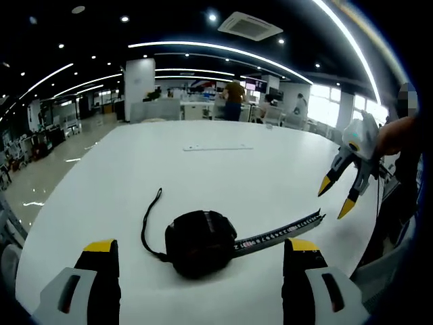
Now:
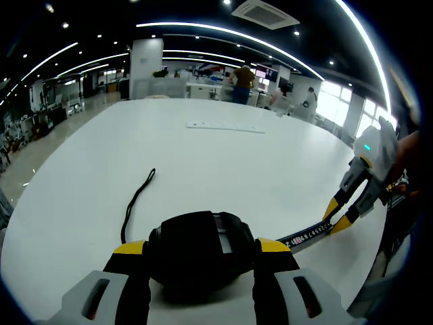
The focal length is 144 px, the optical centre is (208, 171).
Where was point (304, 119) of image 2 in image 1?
[296, 126]
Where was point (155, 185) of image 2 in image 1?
[163, 201]
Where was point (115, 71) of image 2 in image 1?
[109, 92]
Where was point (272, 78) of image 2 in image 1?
[262, 89]
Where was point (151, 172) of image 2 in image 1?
[159, 191]
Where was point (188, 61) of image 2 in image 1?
[180, 79]
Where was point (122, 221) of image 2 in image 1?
[140, 229]
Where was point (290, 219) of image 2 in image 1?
[275, 219]
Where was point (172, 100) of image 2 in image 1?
[168, 123]
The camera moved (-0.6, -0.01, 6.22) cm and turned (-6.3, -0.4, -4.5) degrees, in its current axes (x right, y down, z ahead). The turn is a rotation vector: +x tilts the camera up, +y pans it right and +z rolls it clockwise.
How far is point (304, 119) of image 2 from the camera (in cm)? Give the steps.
Match in image 1: (296, 126)
Lens distortion: too large to triangulate
Depth ≈ 280.3 cm
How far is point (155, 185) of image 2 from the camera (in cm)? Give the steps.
Match in image 1: (163, 201)
Lens distortion: small
Without the rotation = (163, 201) rotated by (6.3, 0.4, 4.5) degrees = (163, 181)
Shift in x = 163 − 155 = 8 px, too small to triangulate
Depth ≈ 21.9 cm
